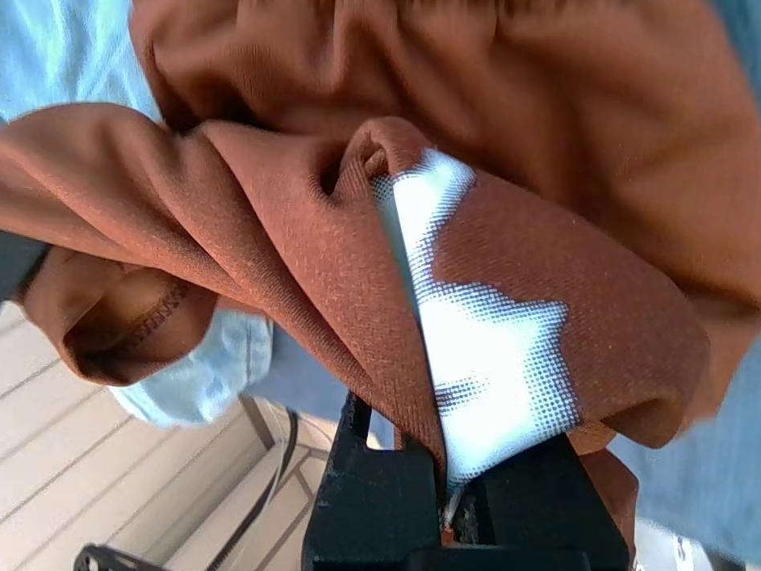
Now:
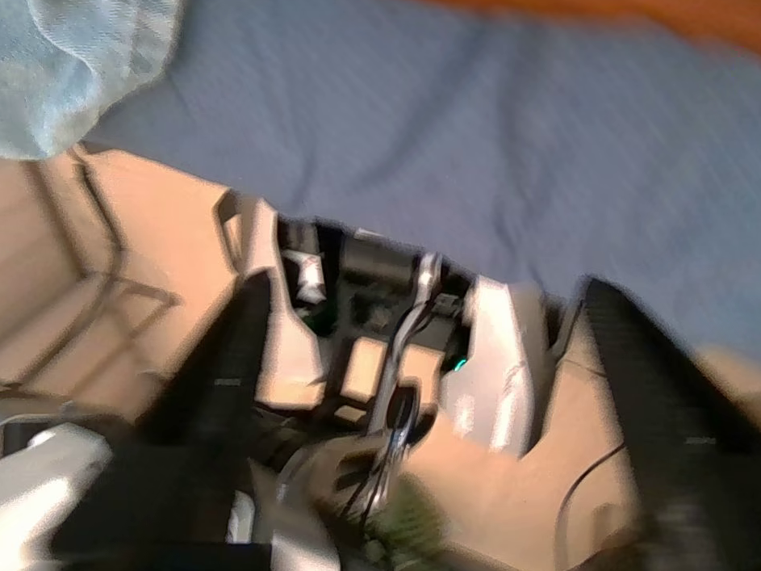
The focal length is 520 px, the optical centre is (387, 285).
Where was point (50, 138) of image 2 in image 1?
[221, 409]
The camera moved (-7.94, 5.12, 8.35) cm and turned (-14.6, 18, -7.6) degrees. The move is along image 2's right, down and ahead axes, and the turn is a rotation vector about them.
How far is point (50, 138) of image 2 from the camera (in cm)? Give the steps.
Match in image 1: (221, 409)
Lens distortion: small
Corrected for the turn = (221, 409) rotated by (14.6, -18, 7.6) degrees = (11, 245)
Parallax in y = 245 - 138 = 107 px
Pixels from centre = 245 - 285 = -40 px
Depth = (focal length * move down - pixels from centre * move ahead) / parallax = (520 * 5.12 - (-40) * 8.35) / 107 = (2662.4 - (-334)) / 107 = 2996.4 / 107 = 28.0 cm
